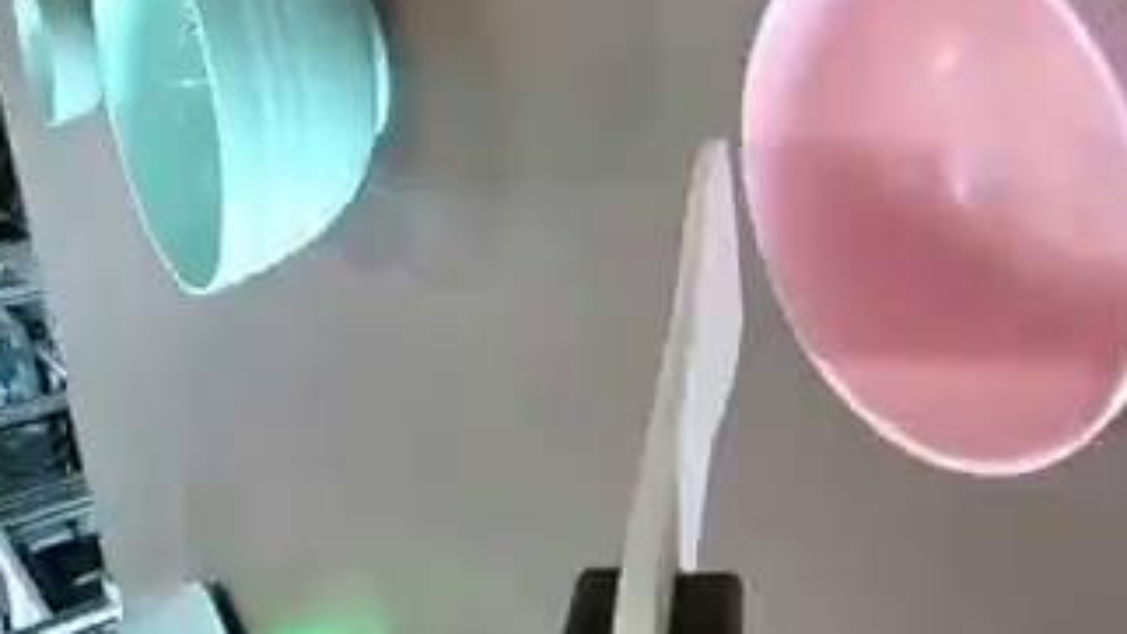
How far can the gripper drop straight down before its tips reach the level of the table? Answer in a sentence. I'd estimate 178 millimeters.
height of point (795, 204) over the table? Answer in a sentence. It's 50 millimeters up.
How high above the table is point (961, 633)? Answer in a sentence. It's 0 millimeters up.
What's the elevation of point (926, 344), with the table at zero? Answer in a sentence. Its height is 40 millimeters.
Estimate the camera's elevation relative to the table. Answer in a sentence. The camera is at 250 millimeters.
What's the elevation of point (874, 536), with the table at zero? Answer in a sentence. It's 0 millimeters up.
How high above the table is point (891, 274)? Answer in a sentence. Its height is 36 millimeters.
